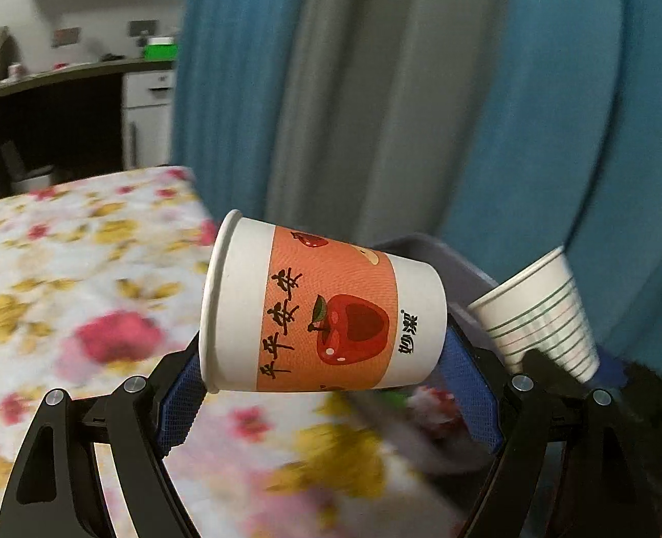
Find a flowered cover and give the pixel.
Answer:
[41,303]

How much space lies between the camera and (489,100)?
299 millimetres

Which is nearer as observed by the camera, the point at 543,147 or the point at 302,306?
the point at 302,306

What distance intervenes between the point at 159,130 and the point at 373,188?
111.2 centimetres

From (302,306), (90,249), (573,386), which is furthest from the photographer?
(90,249)

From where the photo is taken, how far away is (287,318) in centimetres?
8.8

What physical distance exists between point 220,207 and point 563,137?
2.399ft

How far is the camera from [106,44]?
0.99 meters

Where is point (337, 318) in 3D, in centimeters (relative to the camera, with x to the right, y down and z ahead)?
(0.2, 1.5, 9.3)

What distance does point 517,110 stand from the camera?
0.888 feet

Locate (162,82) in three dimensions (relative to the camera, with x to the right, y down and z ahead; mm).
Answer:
(-673, -724, 942)

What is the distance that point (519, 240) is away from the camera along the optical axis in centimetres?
30.9

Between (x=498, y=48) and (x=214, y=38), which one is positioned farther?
(x=214, y=38)

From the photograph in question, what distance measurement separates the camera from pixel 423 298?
10.4 cm

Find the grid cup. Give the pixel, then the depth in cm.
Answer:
(539, 310), 14.5 cm

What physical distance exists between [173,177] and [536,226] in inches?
21.18

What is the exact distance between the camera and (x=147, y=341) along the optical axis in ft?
0.76

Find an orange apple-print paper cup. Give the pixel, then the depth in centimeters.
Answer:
(322, 308), 9.1 centimeters

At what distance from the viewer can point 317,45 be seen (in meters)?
0.32

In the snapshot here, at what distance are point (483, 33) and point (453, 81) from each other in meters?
0.07
